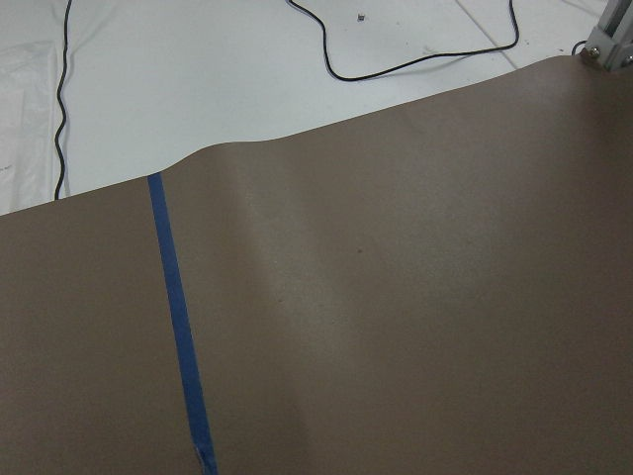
Question: How much distance separates the camera from pixel (214, 441)?
Answer: About 244 mm.

Question: Please determine how far apart pixel (214, 441) and pixel (50, 214) are.
Answer: About 206 mm.

Question: How far from the camera would you say pixel (589, 442) is?
Answer: About 234 mm.

Question: How far is pixel (428, 107) from pixel (629, 39)?
Answer: About 161 mm.

Question: Please report the distance between the lens and pixel (50, 214).
Answer: About 332 mm.

